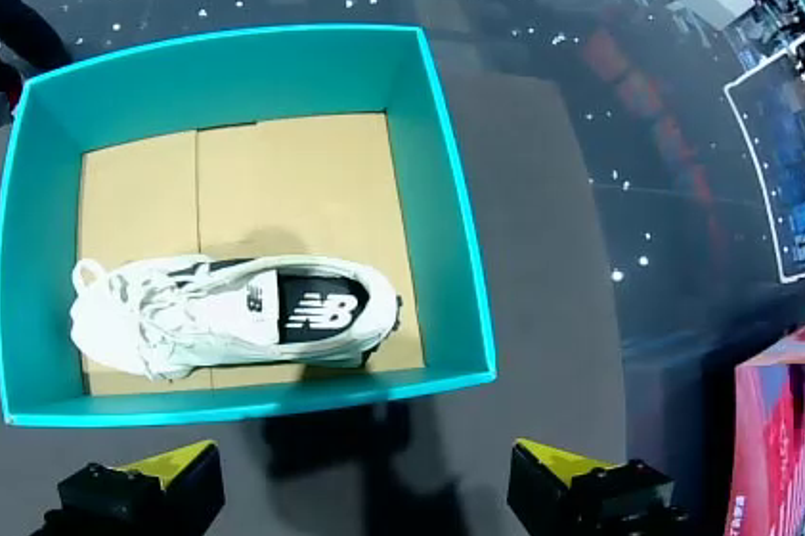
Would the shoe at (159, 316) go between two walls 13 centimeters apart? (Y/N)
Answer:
Y
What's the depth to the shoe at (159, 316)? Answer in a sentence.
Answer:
From where the picture was taken, the shoe at (159, 316) is about 28.7 centimeters away.
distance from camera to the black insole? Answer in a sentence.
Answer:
The photo places the black insole at a depth of 33.9 centimeters.
